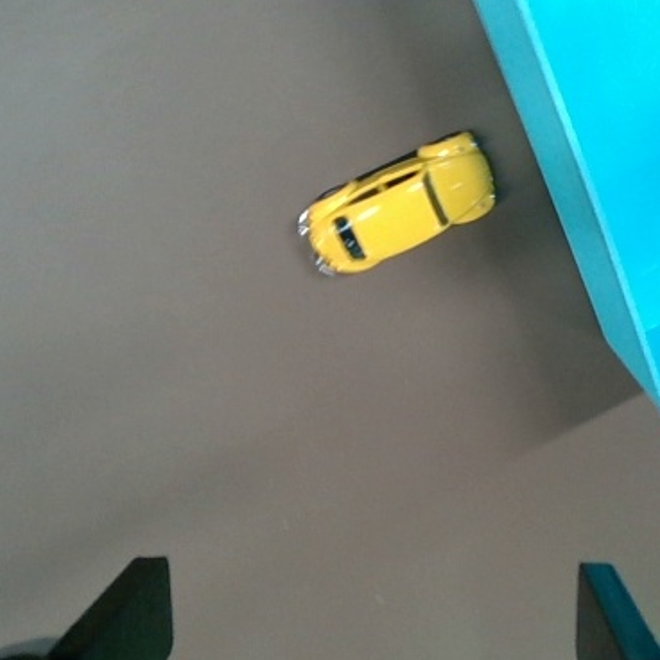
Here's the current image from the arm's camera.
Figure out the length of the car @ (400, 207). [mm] I make the car @ (400, 207) about 108 mm.
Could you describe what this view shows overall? A small yellow toy car sits on a plain grayish-brown surface, seen from above. Part of a bright blue, box-like object comes in at the upper right and casts a shadow. Two dark gripper fingertips show at the bottom corners.
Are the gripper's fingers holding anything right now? No, there is nothing between them.
